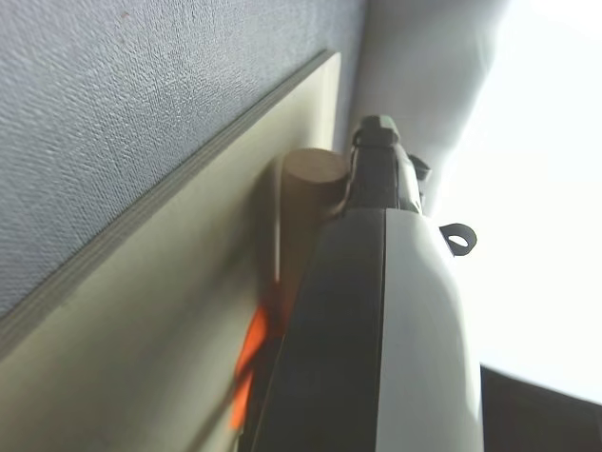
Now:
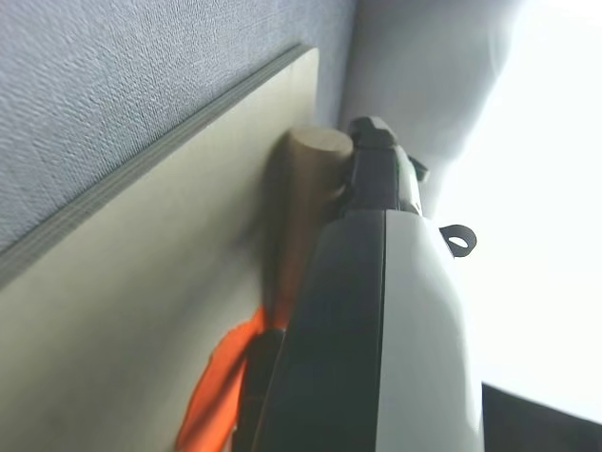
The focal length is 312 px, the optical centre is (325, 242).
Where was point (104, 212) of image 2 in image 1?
[224, 154]
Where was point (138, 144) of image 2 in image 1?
[236, 114]
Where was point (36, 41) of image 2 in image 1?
[204, 41]
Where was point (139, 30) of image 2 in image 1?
[244, 37]
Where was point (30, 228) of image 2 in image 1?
[188, 158]
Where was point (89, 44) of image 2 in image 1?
[223, 45]
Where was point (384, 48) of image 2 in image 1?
[387, 52]
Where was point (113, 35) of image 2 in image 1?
[233, 40]
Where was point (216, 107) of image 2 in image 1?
[276, 93]
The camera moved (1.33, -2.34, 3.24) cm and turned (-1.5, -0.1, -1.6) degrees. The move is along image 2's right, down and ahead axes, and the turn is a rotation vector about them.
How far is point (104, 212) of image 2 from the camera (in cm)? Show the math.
In image 1: (224, 154)
Lens distortion: small
With the camera's turn undone = (224, 154) rotated by (1.5, 0.1, 1.6) degrees = (226, 142)
Parallax in x = 226 − 104 = 122 px
Pixels from centre = 226 − 325 = -99 px
Depth = (focal length × move right − pixels from centre × move ahead) / parallax = (312 × 1.33 − (-99) × 3.24) / 122 = (414.96 − (-320.76)) / 122 = 735.72 / 122 = 6.0 cm
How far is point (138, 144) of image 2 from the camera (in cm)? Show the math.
In image 1: (236, 114)
Lens distortion: small
With the camera's turn undone = (236, 114) rotated by (1.5, 0.1, 1.6) degrees = (239, 102)
Parallax in x = 239 − 138 = 101 px
Pixels from centre = 239 − 325 = -86 px
Depth = (focal length × move right − pixels from centre × move ahead) / parallax = (312 × 1.33 − (-86) × 3.24) / 101 = (414.96 − (-278.64)) / 101 = 693.6 / 101 = 6.9 cm
